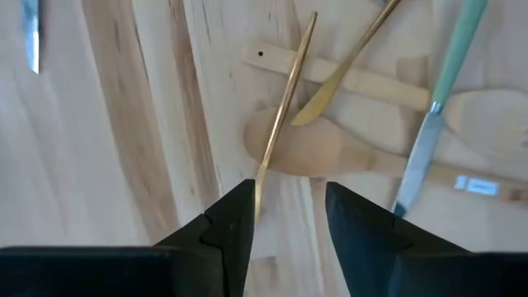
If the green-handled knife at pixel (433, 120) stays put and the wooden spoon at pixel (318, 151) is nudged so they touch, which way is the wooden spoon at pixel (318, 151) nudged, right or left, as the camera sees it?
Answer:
right
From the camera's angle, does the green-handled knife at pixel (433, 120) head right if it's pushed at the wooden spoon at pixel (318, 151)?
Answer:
no
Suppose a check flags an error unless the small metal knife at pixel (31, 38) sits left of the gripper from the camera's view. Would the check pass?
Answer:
yes
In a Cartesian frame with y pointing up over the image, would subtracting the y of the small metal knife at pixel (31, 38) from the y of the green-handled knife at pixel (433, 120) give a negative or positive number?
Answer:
negative
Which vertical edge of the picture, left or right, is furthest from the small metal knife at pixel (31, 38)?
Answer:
right
